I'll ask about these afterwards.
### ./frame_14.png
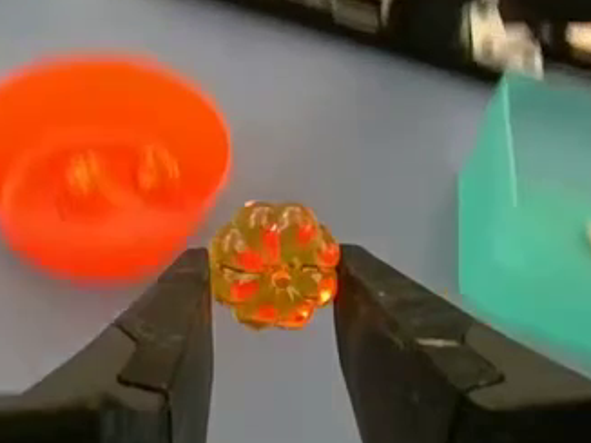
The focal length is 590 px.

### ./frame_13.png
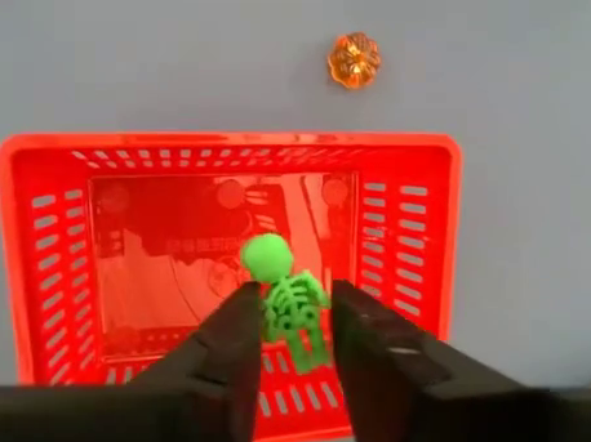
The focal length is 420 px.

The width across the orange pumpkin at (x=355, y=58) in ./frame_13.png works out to 24 mm.
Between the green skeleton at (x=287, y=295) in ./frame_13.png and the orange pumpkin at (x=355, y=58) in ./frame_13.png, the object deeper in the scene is the orange pumpkin.
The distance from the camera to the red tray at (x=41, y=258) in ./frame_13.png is 137 mm.
